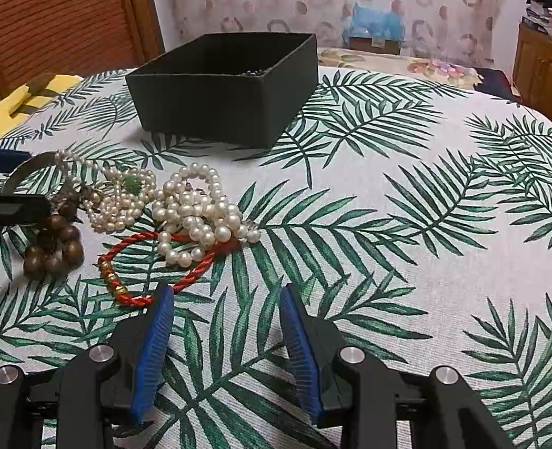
Q: The palm-leaf printed tabletop located at <412, 199> — depth in mm? Answer in JSON.
A: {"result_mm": 188}
Q: Which object has the greater depth, the surface at <319, 89> or the surface at <194, 197>? Answer in JSON.
A: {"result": "surface at <319, 89>"}
Q: Judging from the image, how far is the palm-leaf printed tabletop located at <412, 199> from the surface at <161, 38> in mm? Answer in JSON.
A: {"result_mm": 2484}
